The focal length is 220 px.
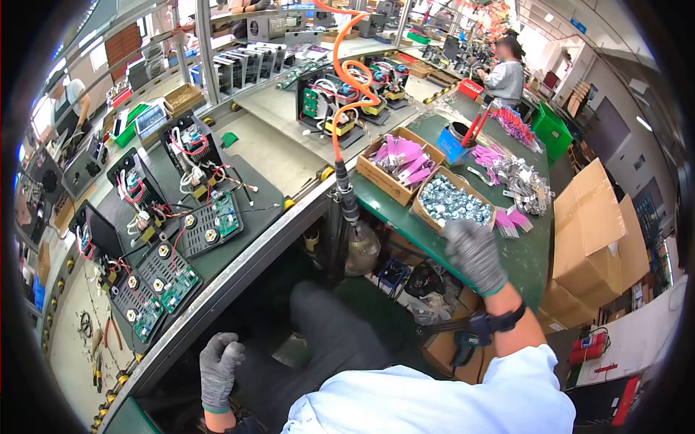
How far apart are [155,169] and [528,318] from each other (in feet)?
3.426

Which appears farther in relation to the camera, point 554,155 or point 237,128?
point 554,155

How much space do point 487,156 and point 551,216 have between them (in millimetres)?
399

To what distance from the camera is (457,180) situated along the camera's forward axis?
57.0 cm

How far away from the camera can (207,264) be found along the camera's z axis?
0.400 m

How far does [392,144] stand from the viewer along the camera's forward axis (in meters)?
0.574

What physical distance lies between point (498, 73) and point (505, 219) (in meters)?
1.337

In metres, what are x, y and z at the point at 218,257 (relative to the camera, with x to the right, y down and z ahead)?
(-0.297, 0.087, 0.413)

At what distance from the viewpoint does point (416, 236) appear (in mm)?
528

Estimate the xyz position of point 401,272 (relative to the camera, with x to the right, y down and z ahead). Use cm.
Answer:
(23.4, 27.9, 109.6)

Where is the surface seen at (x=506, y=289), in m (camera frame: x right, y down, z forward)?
(0.261, 0.123, 0.304)

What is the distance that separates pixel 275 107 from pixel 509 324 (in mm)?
926

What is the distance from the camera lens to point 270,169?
65.0 centimetres

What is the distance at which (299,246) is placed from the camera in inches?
53.01

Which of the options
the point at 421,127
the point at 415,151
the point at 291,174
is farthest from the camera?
the point at 421,127

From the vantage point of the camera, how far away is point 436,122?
2.573ft

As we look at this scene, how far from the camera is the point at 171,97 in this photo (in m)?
0.629

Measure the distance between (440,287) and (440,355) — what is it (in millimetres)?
355

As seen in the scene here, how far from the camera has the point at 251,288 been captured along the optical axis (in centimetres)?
107.9

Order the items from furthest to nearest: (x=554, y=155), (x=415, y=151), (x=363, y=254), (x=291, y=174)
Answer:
(x=554, y=155) > (x=363, y=254) > (x=291, y=174) > (x=415, y=151)

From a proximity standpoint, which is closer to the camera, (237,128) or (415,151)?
(415,151)

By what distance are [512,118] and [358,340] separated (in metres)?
1.329

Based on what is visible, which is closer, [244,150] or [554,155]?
[244,150]
